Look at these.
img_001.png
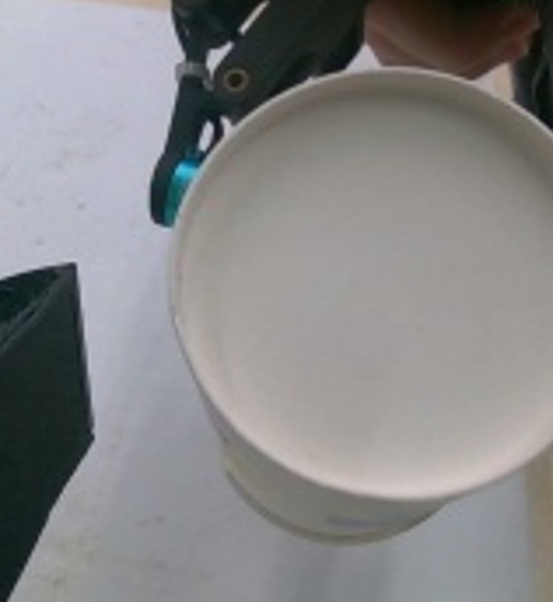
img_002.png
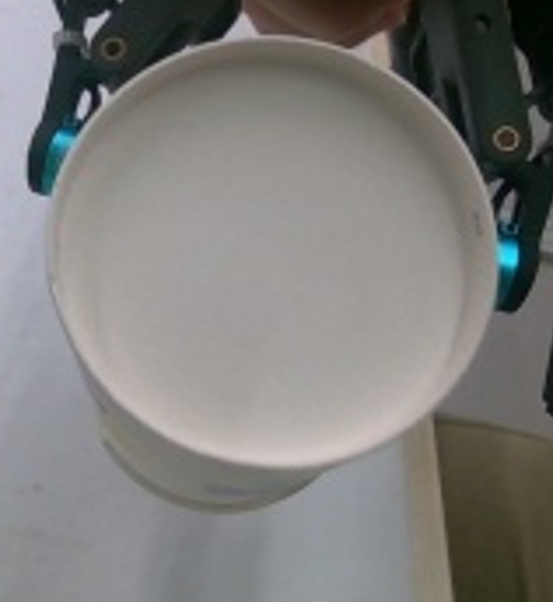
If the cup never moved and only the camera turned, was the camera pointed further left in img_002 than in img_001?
no
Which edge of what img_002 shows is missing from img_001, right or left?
right
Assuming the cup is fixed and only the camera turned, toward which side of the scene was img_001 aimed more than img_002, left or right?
left
